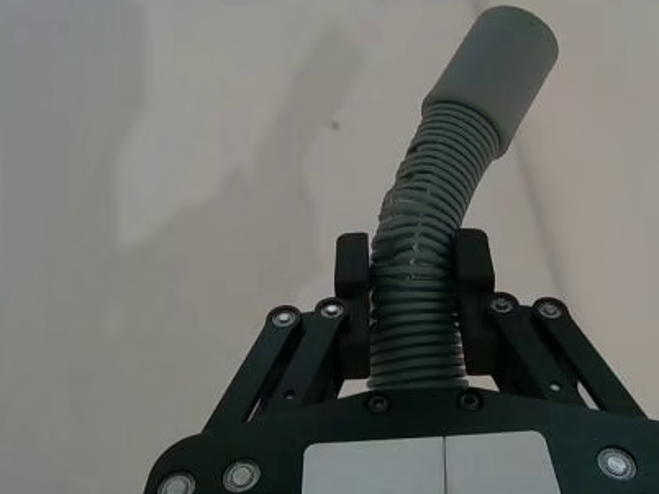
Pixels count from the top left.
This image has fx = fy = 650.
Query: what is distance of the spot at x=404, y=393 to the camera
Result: Approximately 0.121 m.
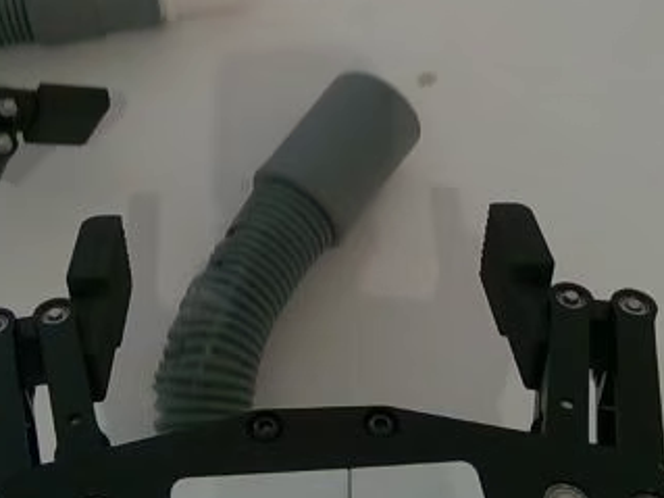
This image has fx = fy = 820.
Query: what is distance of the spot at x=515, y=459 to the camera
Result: Approximately 0.120 m.
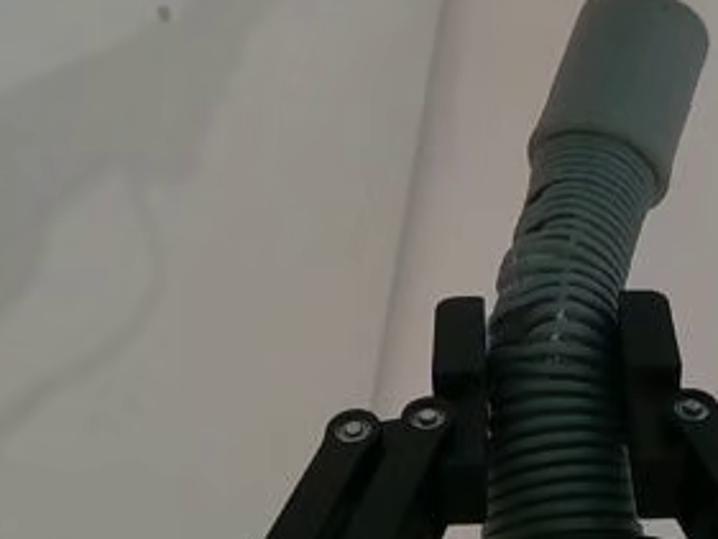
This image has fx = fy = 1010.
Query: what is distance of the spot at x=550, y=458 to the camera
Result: Approximately 0.150 m.
